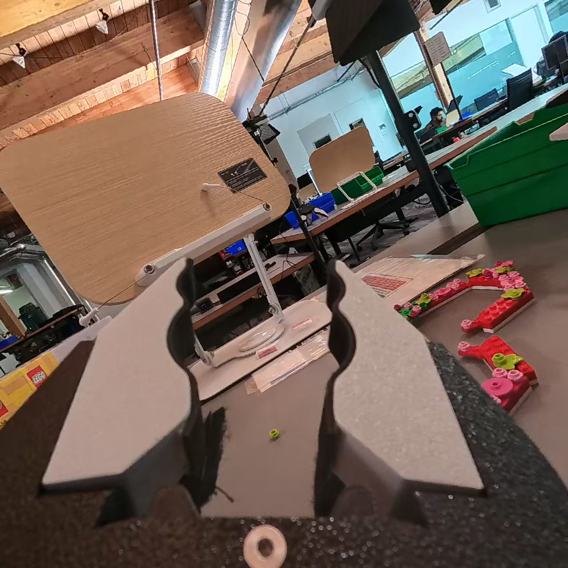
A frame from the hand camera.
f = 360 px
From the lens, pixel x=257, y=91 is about 494 cm away.
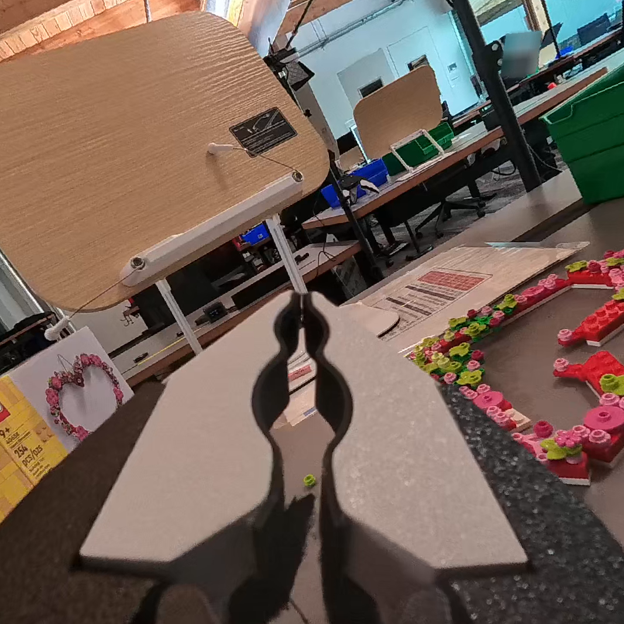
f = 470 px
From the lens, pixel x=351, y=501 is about 7 cm away.
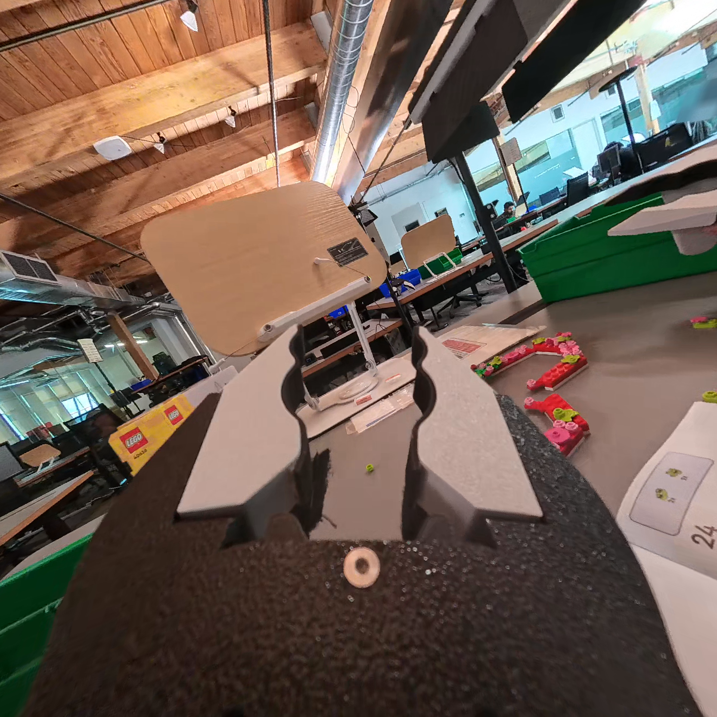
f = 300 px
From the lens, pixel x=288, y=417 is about 8 cm away.
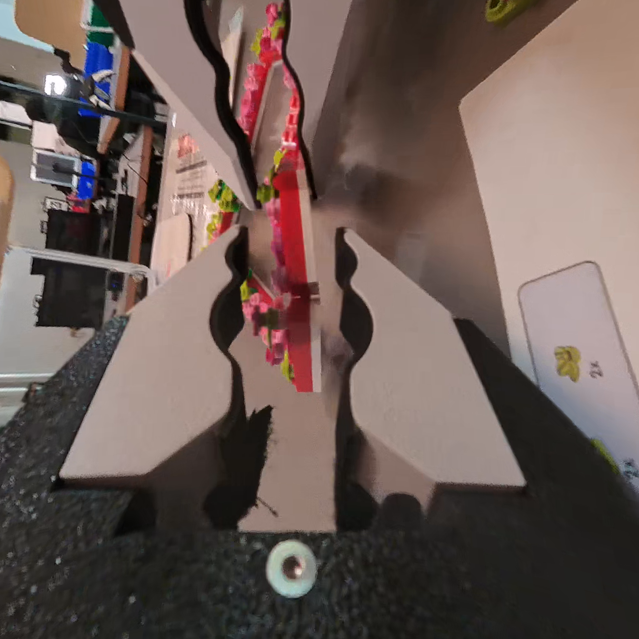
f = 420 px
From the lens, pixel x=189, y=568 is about 5 cm away.
